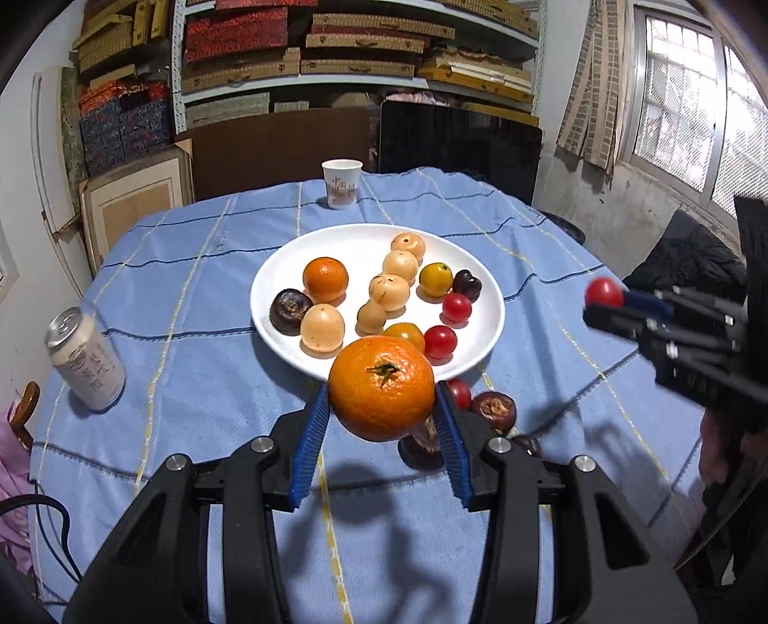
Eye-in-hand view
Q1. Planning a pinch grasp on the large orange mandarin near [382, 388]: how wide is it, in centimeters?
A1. approximately 4.1 centimeters

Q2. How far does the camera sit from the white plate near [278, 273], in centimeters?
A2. approximately 31.1 centimeters

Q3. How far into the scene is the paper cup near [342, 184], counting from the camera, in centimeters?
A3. approximately 47.7 centimeters

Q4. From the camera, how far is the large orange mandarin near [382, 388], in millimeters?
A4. approximately 103 millimeters

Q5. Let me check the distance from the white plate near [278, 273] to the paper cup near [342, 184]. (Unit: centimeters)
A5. approximately 25.2 centimeters

